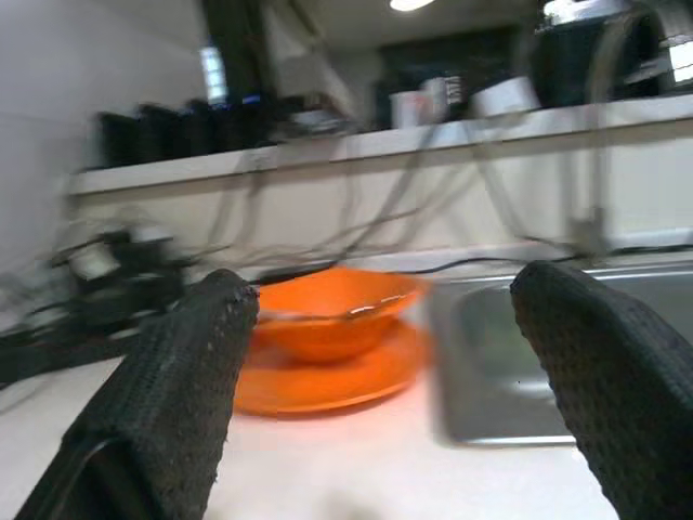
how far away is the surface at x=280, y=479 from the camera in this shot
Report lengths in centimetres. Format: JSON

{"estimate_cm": 27}

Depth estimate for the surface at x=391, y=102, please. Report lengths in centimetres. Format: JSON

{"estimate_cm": 74}

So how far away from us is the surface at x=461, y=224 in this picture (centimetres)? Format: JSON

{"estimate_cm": 73}

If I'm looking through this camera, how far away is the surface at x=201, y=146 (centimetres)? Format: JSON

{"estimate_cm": 82}

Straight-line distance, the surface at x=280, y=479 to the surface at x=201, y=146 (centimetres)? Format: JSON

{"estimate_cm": 69}

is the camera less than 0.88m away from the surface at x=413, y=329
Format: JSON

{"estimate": true}

